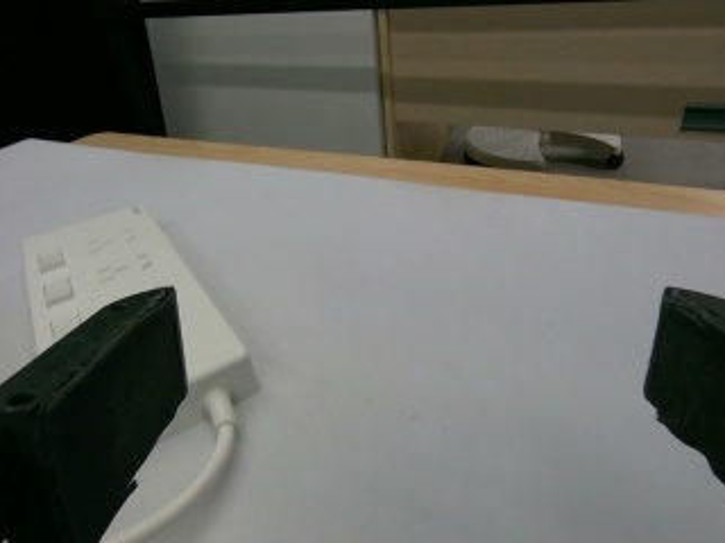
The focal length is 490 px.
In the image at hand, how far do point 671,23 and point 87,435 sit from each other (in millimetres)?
1456

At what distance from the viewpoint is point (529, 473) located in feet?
0.627

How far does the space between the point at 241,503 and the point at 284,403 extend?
2.01 inches

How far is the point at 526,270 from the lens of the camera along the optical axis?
307mm

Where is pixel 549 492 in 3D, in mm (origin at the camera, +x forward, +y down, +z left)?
(185, 84, -71)

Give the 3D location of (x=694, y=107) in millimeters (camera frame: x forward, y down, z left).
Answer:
(1201, -407, -823)

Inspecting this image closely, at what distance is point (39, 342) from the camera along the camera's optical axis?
246 mm

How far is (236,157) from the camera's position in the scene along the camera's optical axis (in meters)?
0.578

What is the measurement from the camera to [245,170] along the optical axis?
48.6cm

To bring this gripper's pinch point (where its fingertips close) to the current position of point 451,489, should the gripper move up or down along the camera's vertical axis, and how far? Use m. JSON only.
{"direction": "down", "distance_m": 0.076}

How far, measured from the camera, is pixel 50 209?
44.7cm

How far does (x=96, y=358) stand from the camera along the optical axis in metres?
0.068

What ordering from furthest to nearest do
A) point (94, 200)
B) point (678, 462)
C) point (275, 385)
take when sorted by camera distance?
point (94, 200) > point (275, 385) > point (678, 462)

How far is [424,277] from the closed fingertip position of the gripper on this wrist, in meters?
0.200

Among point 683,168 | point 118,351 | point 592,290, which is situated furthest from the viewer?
point 683,168

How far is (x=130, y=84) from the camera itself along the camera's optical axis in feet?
4.719

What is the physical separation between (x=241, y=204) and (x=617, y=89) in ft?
3.971

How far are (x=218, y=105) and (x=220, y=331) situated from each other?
1.699 metres

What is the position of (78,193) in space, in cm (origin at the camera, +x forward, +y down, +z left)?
(47.3, -7.5, 27.3)

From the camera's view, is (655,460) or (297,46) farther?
(297,46)

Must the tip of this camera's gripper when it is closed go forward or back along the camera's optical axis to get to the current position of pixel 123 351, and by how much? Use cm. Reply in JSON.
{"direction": "back", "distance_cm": 3.8}

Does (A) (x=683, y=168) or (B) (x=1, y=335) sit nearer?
(B) (x=1, y=335)

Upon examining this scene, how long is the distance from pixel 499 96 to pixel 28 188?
48.38 inches

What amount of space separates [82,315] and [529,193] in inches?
13.87

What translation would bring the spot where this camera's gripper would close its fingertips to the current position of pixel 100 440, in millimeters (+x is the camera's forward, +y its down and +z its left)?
(-45, 15, 46)

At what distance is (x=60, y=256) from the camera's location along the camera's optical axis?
319 mm

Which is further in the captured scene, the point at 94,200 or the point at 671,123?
the point at 671,123
